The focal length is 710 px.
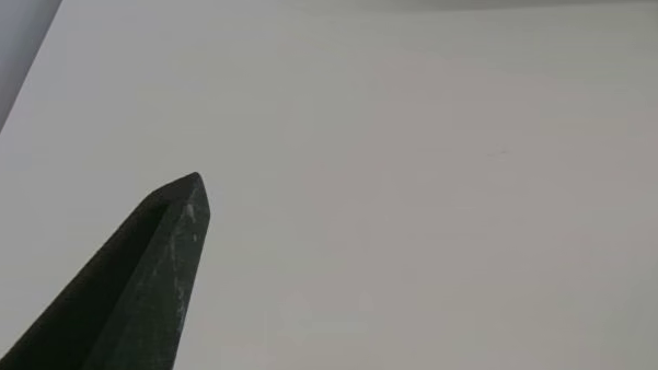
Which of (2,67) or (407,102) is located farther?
(2,67)

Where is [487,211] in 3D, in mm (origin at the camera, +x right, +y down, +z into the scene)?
(80, 13, 345)

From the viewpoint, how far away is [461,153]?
37.3cm

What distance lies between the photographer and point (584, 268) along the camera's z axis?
0.315 meters

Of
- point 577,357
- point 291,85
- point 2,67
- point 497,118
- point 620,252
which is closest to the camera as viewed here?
point 577,357

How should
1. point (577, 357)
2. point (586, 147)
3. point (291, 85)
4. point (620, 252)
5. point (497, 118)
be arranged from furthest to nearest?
point (291, 85), point (497, 118), point (586, 147), point (620, 252), point (577, 357)

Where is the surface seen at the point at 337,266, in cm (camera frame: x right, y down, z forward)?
(0.5, 3.9, 33.5)

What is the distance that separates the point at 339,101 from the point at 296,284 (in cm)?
12.6

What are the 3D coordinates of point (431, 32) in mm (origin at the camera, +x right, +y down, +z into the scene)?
(66, -96, 446)

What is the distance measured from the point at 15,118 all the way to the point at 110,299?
375mm

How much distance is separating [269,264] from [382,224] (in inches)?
2.27

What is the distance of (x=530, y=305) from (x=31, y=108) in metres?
0.311

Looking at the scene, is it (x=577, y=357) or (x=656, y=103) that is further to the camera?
(x=656, y=103)

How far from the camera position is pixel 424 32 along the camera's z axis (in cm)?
44.7

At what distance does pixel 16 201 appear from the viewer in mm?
391

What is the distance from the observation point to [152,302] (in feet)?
0.328

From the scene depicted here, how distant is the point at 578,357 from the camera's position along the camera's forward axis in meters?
0.286

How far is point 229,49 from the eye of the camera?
0.456m

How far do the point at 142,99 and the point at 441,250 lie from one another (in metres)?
0.208

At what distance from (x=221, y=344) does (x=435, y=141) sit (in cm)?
15.5

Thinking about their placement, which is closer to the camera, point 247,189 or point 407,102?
point 247,189

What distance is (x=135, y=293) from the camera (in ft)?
0.312

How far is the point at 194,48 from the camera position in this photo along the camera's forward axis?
0.460m
